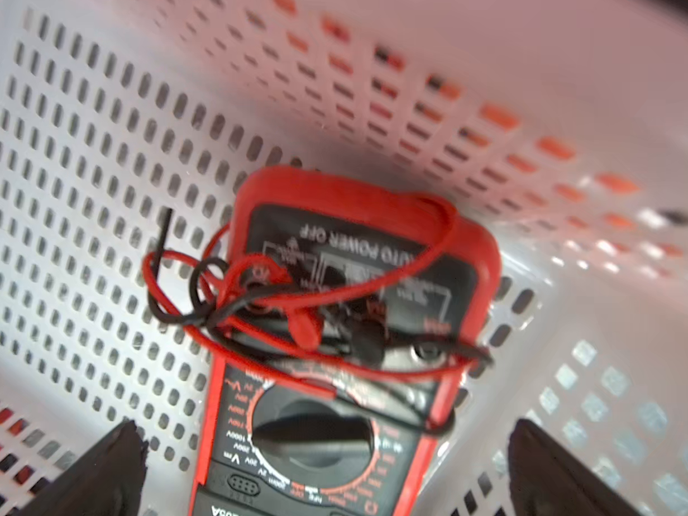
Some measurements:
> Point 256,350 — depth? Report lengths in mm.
Point 256,350 sits about 129 millimetres away.
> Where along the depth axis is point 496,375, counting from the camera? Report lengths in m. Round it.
That's 0.17 metres.
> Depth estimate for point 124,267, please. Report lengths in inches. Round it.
Close to 7 inches.
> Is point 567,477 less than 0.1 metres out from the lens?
yes
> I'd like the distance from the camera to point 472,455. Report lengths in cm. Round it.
Point 472,455 sits about 17 centimetres away.
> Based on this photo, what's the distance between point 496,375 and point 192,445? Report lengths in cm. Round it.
Estimated: 16 centimetres.
